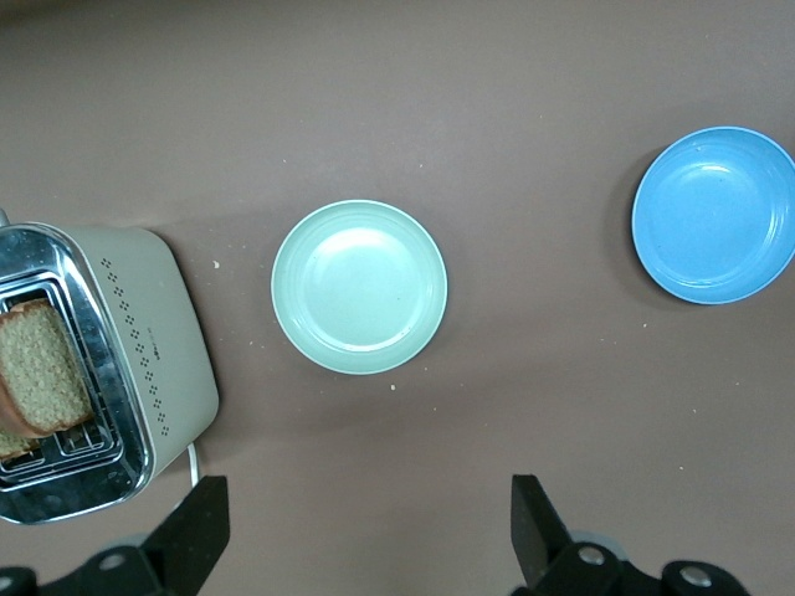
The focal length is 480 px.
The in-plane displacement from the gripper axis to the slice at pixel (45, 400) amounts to 272 mm left and 34 mm down.
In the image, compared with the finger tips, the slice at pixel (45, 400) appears higher.
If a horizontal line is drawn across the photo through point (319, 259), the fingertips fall below it.
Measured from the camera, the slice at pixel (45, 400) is 378 mm away.
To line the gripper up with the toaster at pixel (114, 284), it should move 242 mm left and 56 mm up.
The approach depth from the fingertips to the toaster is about 261 mm.
